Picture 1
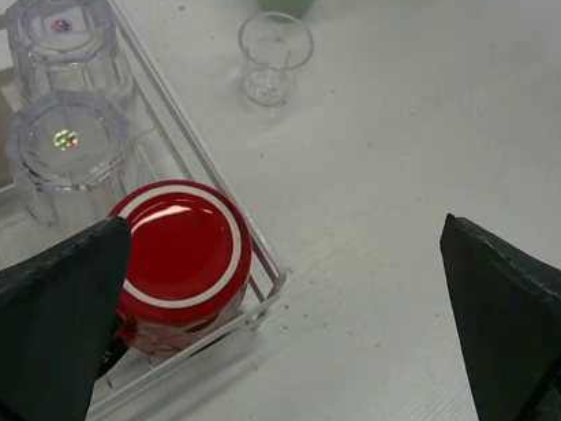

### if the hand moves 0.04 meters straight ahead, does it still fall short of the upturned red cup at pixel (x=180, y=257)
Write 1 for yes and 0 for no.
1

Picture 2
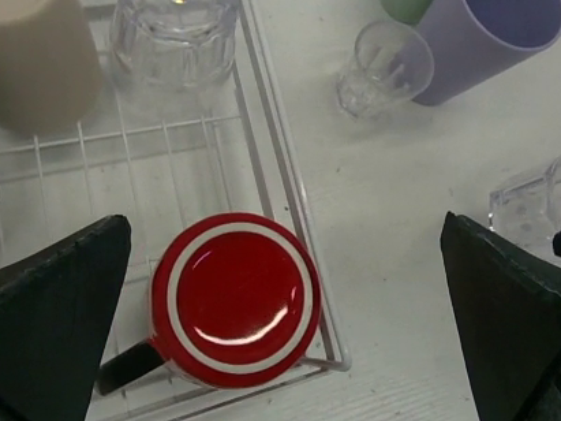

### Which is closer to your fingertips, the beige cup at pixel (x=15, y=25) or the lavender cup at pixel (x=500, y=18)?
the beige cup

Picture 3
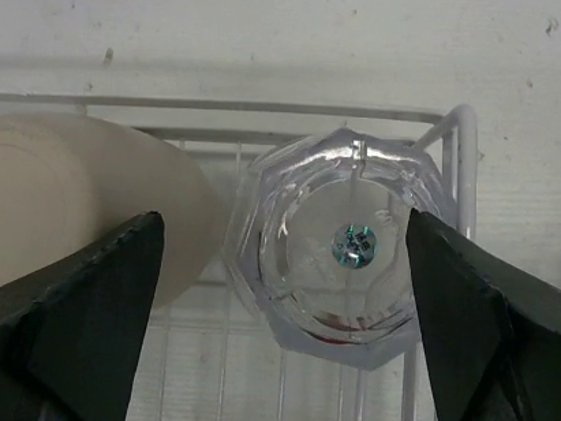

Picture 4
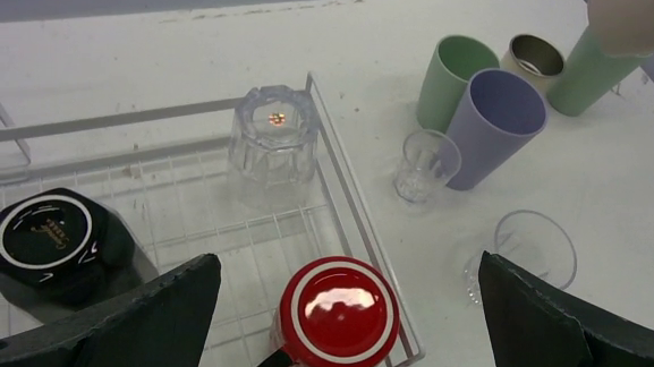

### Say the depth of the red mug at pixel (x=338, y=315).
~0.290 meters

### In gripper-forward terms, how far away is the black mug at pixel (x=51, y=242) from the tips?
~0.071 meters

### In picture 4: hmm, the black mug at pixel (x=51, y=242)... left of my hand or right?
left

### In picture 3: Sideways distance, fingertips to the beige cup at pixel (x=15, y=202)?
left: 0.064 meters

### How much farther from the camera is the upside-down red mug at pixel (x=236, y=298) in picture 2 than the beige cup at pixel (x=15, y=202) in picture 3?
0.119 meters

